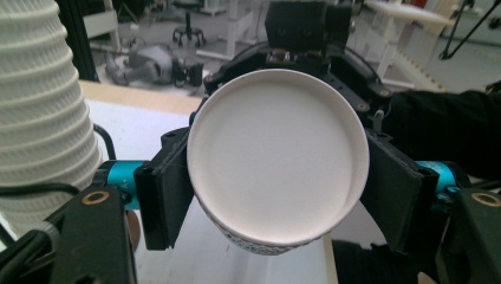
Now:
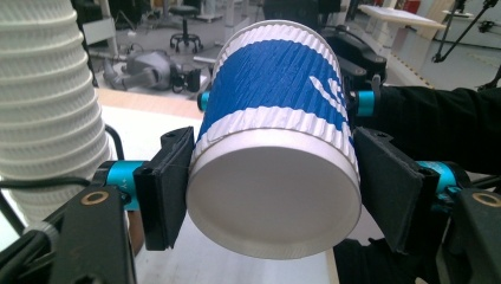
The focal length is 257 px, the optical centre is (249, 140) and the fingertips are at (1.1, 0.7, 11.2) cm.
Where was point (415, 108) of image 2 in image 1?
[421, 116]
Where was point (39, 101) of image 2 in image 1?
[24, 101]
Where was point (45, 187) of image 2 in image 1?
[28, 194]
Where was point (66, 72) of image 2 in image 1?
[46, 71]
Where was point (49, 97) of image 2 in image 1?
[34, 97]
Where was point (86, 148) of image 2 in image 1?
[72, 152]
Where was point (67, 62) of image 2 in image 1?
[47, 60]
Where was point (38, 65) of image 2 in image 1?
[12, 64]
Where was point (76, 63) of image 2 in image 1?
[57, 61]
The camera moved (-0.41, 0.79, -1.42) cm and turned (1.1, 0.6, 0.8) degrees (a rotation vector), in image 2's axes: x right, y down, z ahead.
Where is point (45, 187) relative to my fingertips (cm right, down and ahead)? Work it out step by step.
Same point in image 1: (28, 194)
Lens distortion: small
With the camera's turn undone = (28, 194) rotated by (-1.1, -0.6, -0.8) degrees = (23, 203)
Parallax in x = 23 − 45 = -22 px
Pixels from centre = 23 − 249 = -226 px
Depth = (focal length × move right − pixels from centre × move ahead) ÷ parallax = (257 × (-0.41) − (-226) × (-1.42)) ÷ (-22) = (-105.37 − 320.92) ÷ (-22) = -426.29 ÷ (-22) = 19.4 cm
Right of the camera ≈ -15.6 cm
Down from the camera ≈ 3.6 cm
Offset = (right, down, depth) − fingertips = (-15.6, 3.6, 19.4) − (1.1, 0.7, 11.2) = (-16.7, 2.9, 8.2) cm
Is that point where the fingertips would close? no
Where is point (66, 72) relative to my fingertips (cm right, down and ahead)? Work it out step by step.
Same point in image 1: (46, 71)
Lens distortion: small
With the camera's turn undone = (46, 71) rotated by (-1.1, -0.6, -0.8) degrees = (42, 79)
Parallax in x = 42 − 66 = -24 px
Pixels from centre = 42 − 249 = -207 px
Depth = (focal length × move right − pixels from centre × move ahead) ÷ parallax = (257 × (-0.41) − (-207) × (-1.42)) ÷ (-24) = (-105.37 − 293.94) ÷ (-24) = -399.31 ÷ (-24) = 16.6 cm
Right of the camera ≈ -12.0 cm
Down from the camera ≈ -4.4 cm
Offset = (right, down, depth) − fingertips = (-12.0, -4.4, 16.6) − (1.1, 0.7, 11.2) = (-13.1, -5.1, 5.4) cm
Is that point where the fingertips would close? no
